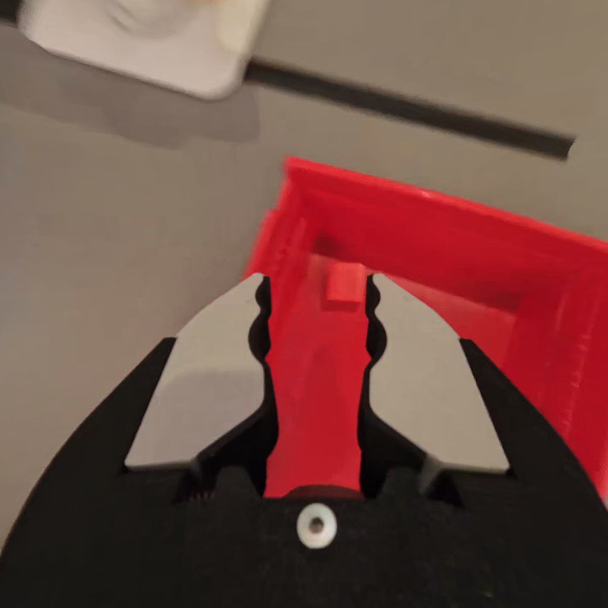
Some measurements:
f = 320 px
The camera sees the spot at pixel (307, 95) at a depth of 30.5 cm.
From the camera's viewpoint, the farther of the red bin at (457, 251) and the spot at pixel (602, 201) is the spot at pixel (602, 201).
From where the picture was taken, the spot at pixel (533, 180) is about 27.4 cm away.
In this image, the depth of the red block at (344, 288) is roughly 25.4 cm.
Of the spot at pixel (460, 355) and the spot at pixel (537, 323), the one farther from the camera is the spot at pixel (537, 323).
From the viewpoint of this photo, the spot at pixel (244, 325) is 9.7 cm away.
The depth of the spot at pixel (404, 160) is 28.9 cm.
